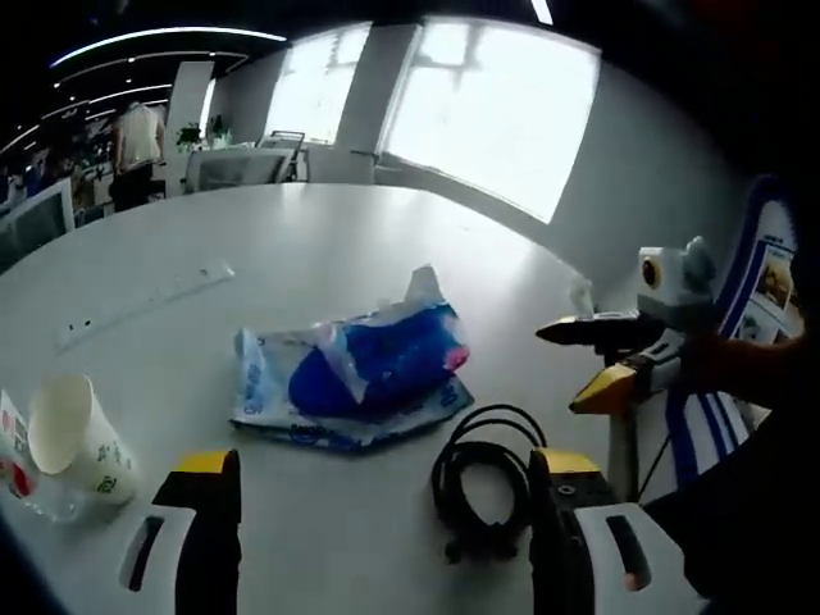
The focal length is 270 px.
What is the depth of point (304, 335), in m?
0.271
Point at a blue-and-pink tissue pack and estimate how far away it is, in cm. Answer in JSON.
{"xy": [351, 385], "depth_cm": 22.3}
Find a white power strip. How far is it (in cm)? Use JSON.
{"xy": [186, 282], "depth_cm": 30.7}
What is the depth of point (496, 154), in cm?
165.1
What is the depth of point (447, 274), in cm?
49.0
